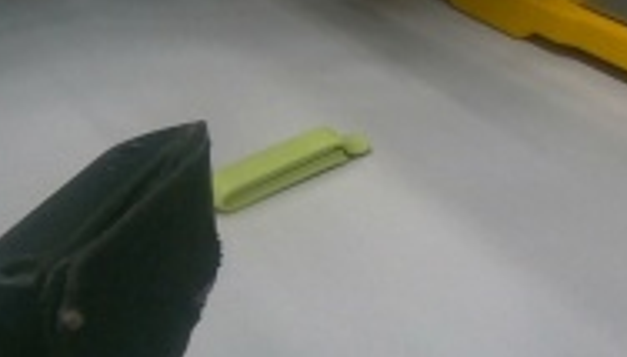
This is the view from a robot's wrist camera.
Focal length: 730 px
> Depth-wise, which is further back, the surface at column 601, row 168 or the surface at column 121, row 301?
The surface at column 601, row 168
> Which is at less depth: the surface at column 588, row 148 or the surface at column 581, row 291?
The surface at column 581, row 291
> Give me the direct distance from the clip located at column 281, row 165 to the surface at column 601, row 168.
Roughly 12.4 centimetres
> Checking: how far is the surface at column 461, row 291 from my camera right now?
Roughly 22.7 centimetres
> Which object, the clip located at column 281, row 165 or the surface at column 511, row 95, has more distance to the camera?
The surface at column 511, row 95
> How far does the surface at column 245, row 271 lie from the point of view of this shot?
Roughly 23.9 centimetres
